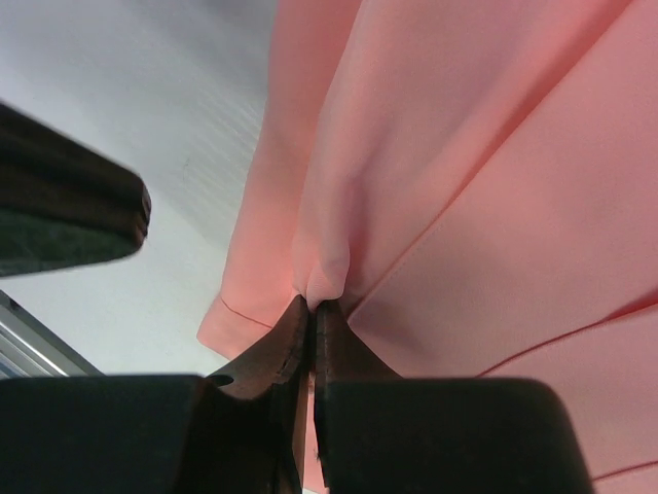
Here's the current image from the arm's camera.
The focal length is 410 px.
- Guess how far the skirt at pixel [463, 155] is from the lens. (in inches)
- approx. 4.8 inches
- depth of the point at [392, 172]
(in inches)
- approx. 4.9 inches
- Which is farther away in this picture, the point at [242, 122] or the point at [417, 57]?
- the point at [242, 122]
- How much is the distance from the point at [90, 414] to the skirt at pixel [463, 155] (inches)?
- approx. 4.6 inches
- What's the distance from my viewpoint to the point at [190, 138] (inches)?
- approx. 5.5 inches
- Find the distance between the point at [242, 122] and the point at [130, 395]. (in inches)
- approx. 4.4 inches
